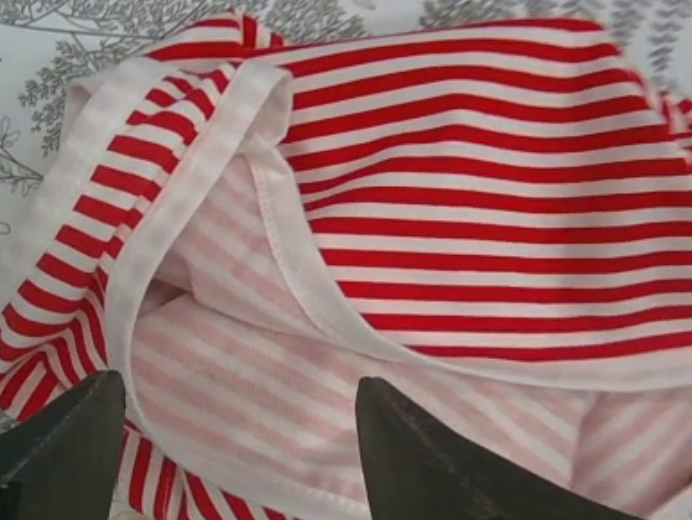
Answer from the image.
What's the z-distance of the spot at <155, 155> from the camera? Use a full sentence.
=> The depth of the spot at <155, 155> is 18.0 cm.
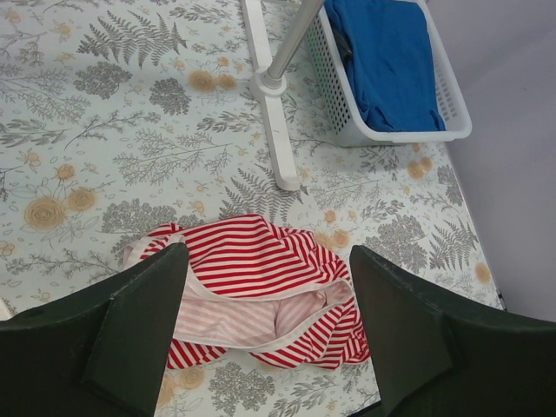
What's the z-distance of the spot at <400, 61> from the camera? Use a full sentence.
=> The depth of the spot at <400, 61> is 60.8 cm.
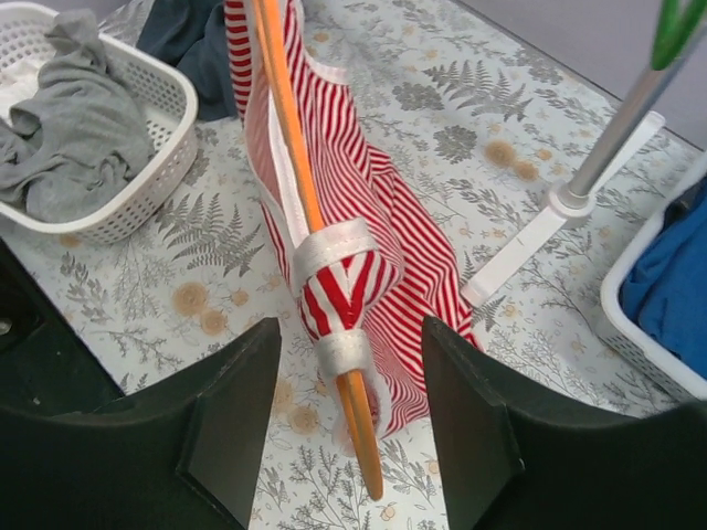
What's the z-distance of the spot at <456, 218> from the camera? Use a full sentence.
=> The depth of the spot at <456, 218> is 53.0 cm.
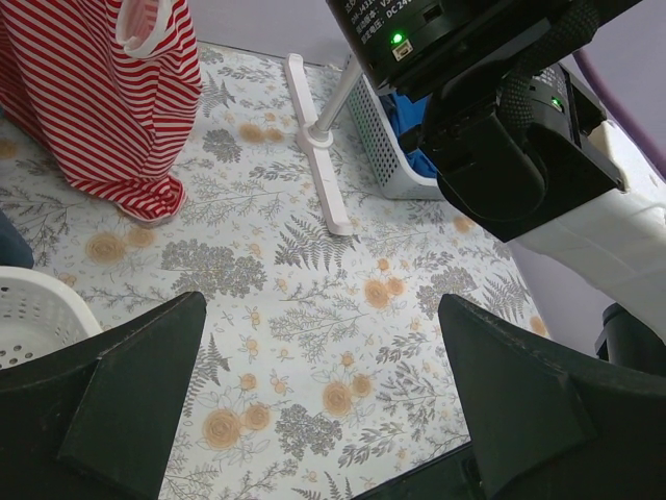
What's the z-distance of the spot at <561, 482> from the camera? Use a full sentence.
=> The depth of the spot at <561, 482> is 7.6 cm.
